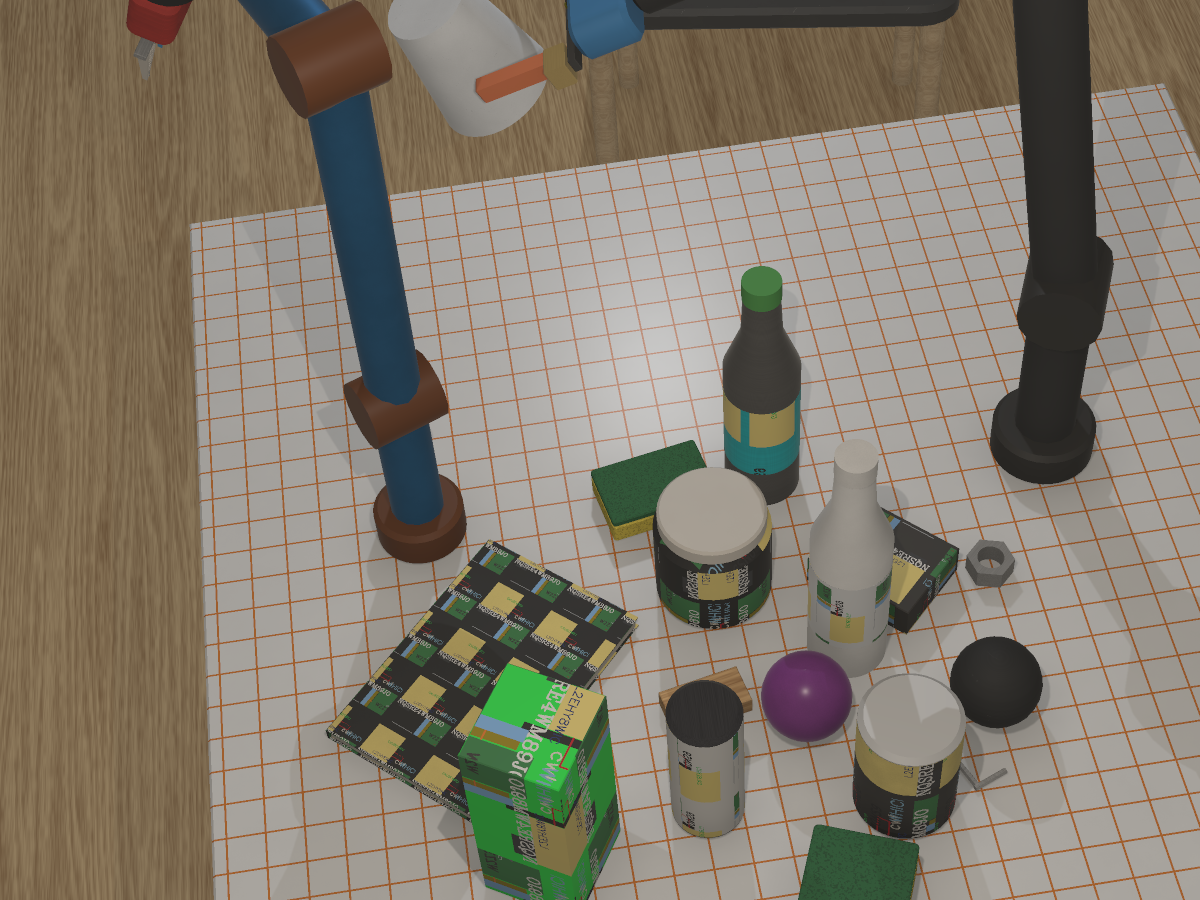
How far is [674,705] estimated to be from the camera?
1470 millimetres

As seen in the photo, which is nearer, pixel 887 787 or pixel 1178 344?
pixel 887 787

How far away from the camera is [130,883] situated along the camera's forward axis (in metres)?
2.30

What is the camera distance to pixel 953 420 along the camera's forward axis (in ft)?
5.85

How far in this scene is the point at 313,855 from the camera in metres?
1.57

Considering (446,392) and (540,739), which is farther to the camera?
(446,392)

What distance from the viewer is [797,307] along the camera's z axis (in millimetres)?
1870

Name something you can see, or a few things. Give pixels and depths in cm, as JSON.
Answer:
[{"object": "bottle", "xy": [851, 565], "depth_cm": 152.3}, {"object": "box", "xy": [541, 787], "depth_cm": 138.4}]

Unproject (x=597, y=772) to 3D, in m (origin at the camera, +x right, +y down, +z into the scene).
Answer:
(-0.002, 0.216, 1.455)

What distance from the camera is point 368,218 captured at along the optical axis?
1.44 metres

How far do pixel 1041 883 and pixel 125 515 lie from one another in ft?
4.68

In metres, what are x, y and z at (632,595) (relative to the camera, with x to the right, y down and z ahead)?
(0.025, 0.113, 1.692)

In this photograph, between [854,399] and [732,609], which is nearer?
[732,609]

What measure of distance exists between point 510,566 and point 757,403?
23.6cm

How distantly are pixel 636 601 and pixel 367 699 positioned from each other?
22.2 centimetres

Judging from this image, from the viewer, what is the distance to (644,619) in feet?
5.50

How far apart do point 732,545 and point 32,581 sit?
1.24 m

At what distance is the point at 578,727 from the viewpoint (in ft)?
4.62
